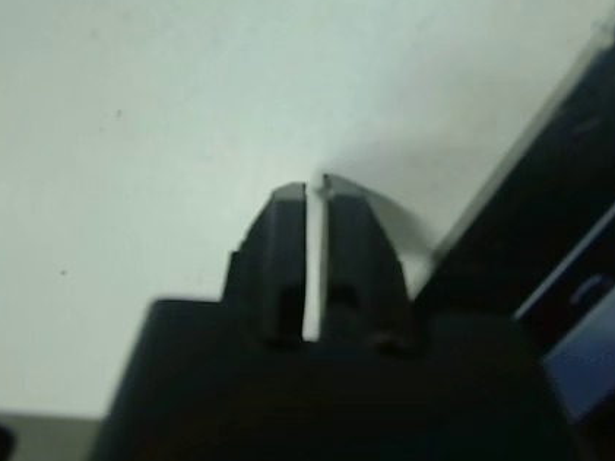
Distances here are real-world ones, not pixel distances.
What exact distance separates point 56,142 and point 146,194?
0.150ft

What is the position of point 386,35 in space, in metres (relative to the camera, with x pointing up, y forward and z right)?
(0.047, 0.103, 0.019)

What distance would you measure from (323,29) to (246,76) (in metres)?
0.026

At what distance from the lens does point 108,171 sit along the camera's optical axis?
0.154 m

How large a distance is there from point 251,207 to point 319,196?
0.076ft

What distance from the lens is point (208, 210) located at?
139mm

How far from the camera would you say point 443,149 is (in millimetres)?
104

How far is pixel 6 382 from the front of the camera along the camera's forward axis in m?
0.223

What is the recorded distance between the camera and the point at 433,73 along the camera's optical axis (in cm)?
10.1

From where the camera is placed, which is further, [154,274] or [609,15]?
[154,274]

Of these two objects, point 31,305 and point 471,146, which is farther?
point 31,305

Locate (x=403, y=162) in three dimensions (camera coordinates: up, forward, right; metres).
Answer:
(0.017, 0.109, 0.024)

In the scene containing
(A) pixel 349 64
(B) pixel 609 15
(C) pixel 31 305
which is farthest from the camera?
(C) pixel 31 305

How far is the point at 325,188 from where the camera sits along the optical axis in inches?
4.71

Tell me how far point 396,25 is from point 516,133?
0.123 ft

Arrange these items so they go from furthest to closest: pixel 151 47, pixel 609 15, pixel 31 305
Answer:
pixel 31 305 → pixel 151 47 → pixel 609 15

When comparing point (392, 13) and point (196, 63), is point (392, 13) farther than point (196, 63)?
No

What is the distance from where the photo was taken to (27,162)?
17.2cm

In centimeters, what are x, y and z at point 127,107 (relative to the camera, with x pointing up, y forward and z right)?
(4.1, 14.3, -6.0)

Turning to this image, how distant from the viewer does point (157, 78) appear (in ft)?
0.442

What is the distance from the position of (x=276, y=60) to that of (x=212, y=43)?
0.022 meters

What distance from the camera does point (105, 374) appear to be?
184mm
